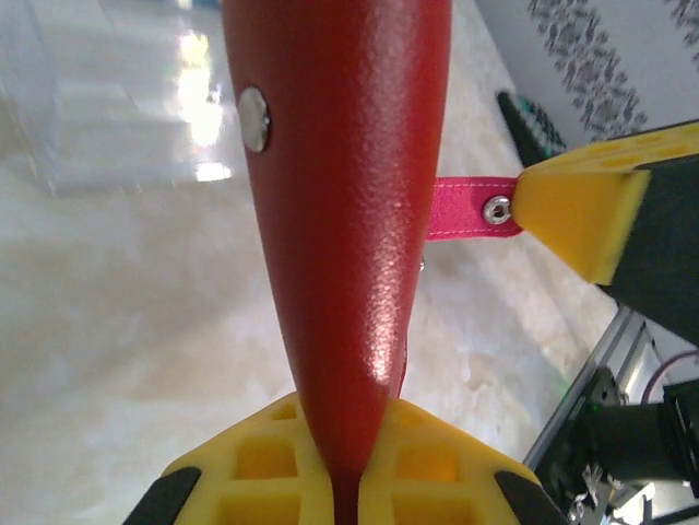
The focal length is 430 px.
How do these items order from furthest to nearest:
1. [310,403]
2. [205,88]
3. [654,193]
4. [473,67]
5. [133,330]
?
[473,67]
[205,88]
[133,330]
[654,193]
[310,403]

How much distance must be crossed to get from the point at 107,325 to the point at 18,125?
0.087m

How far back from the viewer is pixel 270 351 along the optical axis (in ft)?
0.685

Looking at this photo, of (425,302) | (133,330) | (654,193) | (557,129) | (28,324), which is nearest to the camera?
(654,193)

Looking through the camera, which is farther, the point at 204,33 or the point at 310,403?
the point at 204,33

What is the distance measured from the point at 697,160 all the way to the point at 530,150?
0.429 meters

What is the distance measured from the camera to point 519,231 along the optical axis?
14.6 cm

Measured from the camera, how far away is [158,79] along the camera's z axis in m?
0.216

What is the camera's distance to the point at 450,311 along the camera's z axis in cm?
31.6

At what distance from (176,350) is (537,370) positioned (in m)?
0.310

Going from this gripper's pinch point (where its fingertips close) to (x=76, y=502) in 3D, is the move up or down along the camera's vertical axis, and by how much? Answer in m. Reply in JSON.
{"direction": "down", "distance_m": 0.045}

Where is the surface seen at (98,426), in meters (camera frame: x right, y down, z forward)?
(-0.088, 0.058, 0.153)

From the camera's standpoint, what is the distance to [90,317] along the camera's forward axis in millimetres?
163

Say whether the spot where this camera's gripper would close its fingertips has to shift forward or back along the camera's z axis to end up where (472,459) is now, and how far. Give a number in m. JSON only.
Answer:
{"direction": "back", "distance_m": 0.028}

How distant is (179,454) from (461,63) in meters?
0.479

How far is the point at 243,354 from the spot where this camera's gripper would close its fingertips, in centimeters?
11.5

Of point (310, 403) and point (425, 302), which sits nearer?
point (310, 403)

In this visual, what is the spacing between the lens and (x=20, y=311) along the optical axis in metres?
0.149

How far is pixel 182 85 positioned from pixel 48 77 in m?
0.061

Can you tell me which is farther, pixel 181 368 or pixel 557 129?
pixel 557 129

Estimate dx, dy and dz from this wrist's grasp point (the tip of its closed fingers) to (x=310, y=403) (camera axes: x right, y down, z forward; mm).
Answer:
(-5, -15, -32)

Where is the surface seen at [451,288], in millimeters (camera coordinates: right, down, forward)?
(83, 17, 325)

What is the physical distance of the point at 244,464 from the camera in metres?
0.068

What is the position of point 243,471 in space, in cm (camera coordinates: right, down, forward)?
(-1.6, 3.2, 6.7)

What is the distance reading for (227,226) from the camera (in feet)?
0.708

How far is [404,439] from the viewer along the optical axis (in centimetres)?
7.3

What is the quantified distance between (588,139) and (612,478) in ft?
1.452
